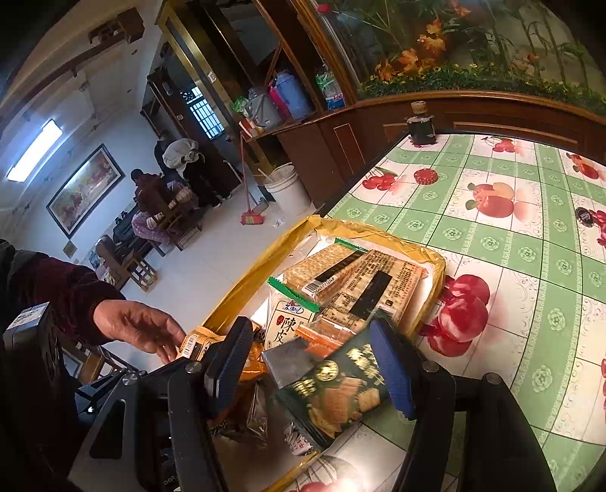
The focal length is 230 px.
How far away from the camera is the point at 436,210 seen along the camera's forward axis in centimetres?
27.3

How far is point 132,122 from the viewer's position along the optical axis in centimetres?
299.5

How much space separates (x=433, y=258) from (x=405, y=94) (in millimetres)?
1149

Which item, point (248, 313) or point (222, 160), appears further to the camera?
point (222, 160)

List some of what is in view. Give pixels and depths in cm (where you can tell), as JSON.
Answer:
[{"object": "dark jar", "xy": [420, 127], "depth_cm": 38.5}, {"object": "dark green cracker packet", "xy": [341, 394], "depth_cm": 12.1}, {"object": "green fruit-pattern cloth", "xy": [511, 246]}]

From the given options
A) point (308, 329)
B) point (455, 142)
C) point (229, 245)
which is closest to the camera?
point (308, 329)

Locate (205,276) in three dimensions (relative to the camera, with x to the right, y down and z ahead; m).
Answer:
(-0.963, 0.144, 2.006)

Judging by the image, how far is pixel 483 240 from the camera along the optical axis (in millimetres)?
209

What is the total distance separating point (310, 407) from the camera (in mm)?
119

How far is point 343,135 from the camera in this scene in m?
1.246

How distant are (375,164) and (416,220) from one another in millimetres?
199

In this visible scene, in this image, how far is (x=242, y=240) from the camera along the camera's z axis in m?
2.110

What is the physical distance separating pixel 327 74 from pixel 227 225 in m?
1.953

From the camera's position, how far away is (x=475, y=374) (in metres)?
0.134

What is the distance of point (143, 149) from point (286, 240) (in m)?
5.019

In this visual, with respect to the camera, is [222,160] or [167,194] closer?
[167,194]

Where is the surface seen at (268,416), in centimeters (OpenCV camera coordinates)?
(-3.9, 14.8, 18.3)

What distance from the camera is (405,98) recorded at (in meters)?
0.871
